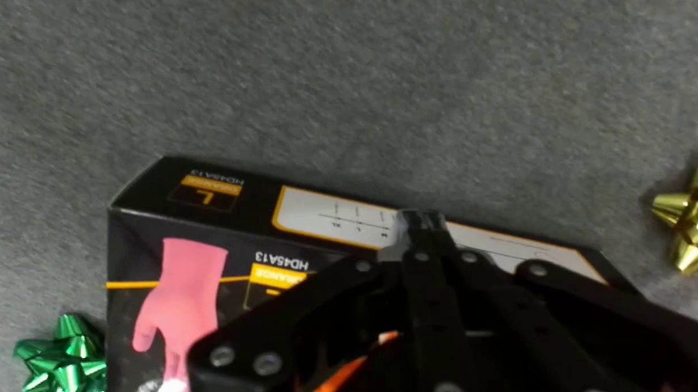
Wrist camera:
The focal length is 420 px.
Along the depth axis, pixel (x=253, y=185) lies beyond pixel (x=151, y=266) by 3.6 centimetres.
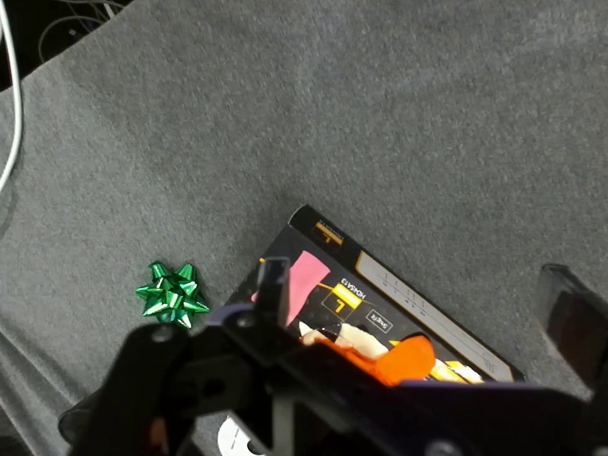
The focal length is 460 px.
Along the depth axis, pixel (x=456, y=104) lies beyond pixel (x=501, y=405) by 25.4 centimetres.
